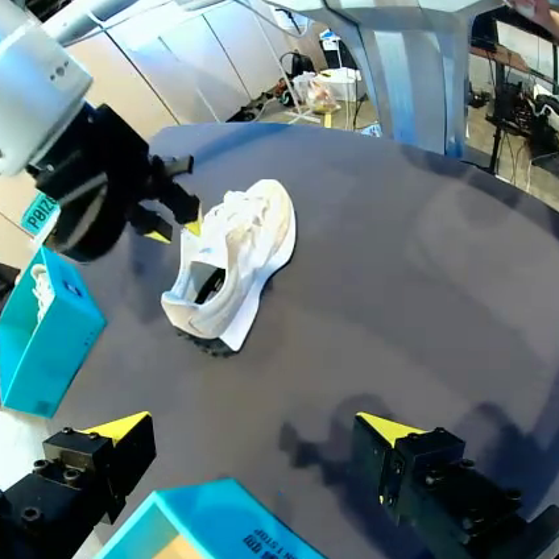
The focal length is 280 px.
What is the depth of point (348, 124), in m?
1.685
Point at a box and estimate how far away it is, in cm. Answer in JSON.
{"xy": [216, 543], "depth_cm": 17.4}
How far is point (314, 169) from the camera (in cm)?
47.7
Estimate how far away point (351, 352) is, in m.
0.323
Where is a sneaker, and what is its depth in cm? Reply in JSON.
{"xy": [231, 260], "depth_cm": 33.0}
